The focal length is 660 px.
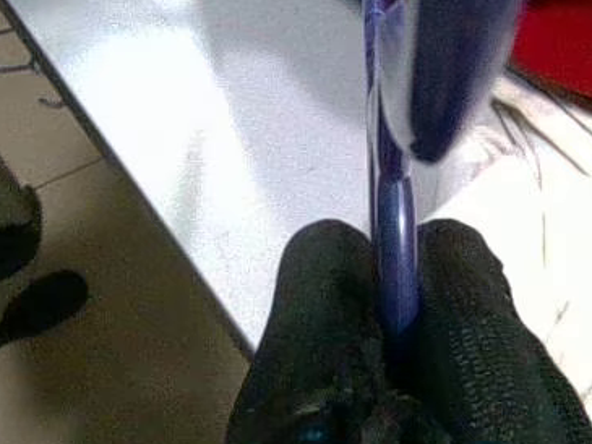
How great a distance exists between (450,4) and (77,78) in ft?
0.757

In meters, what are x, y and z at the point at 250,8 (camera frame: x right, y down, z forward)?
(-0.020, -0.095, 0.289)

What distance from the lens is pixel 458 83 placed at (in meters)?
0.060

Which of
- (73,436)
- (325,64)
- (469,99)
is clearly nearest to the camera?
(469,99)

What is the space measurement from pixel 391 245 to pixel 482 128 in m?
0.186

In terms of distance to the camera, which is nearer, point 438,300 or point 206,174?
point 438,300

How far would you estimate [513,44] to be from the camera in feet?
0.694

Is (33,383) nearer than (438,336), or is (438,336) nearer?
(438,336)

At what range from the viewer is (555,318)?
0.739ft

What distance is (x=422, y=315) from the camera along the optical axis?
0.073 metres

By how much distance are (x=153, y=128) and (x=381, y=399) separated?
20.9cm

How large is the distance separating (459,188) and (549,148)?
4.2cm

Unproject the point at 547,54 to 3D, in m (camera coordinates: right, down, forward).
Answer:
(0.084, -0.056, 0.209)

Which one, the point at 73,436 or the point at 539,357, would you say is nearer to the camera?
the point at 539,357

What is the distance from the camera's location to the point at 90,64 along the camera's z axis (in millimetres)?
263

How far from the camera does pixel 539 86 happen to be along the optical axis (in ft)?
0.763

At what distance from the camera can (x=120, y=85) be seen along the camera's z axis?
0.856ft

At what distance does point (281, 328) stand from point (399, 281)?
0.015 meters

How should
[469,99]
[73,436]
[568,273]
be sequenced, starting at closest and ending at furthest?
[469,99], [568,273], [73,436]

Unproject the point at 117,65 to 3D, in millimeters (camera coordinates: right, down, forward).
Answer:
(-71, -63, 265)

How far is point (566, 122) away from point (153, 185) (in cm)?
15.4

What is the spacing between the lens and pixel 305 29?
289 mm

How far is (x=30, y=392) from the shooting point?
0.863 meters
